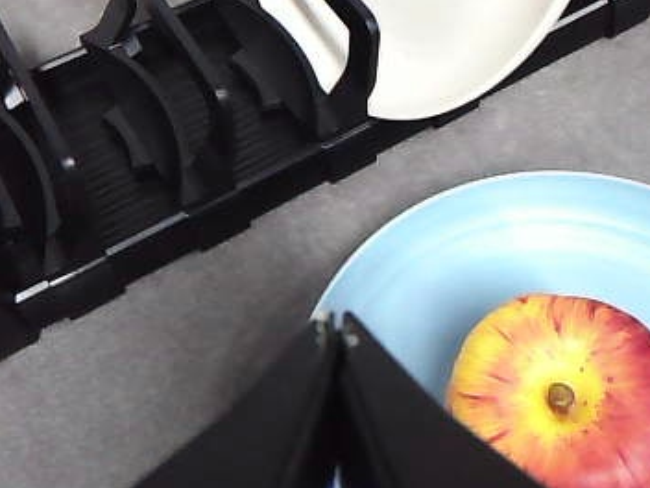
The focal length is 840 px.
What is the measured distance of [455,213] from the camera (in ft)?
1.067

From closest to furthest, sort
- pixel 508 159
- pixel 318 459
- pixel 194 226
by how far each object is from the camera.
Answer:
pixel 318 459 < pixel 194 226 < pixel 508 159

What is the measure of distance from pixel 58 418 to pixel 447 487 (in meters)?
0.257

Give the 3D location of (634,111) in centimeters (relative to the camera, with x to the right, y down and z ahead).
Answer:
(13.9, -5.9, 37.1)

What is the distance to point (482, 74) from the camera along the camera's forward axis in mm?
295

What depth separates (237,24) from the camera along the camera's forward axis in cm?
37.8

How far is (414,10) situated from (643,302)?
0.472 feet

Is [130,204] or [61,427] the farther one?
[130,204]

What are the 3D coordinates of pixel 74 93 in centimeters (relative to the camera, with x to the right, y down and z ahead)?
(-11.2, -6.8, 37.4)

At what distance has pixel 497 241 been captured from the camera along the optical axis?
0.328m

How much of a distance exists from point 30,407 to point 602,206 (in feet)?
0.751

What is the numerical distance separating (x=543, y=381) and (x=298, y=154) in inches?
5.65

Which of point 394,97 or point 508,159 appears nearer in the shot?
point 394,97

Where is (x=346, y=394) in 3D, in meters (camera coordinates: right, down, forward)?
(0.003, 0.019, 0.108)

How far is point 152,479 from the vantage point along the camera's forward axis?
0.086 metres

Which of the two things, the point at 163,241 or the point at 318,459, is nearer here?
the point at 318,459

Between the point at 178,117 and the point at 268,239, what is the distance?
0.063 metres

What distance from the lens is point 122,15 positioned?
0.360m

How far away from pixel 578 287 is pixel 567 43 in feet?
0.411

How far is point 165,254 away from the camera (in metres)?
0.335

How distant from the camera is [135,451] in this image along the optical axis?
1.004 ft

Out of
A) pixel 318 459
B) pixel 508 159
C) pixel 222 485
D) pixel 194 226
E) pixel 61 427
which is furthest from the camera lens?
pixel 508 159

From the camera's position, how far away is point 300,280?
33.7 centimetres
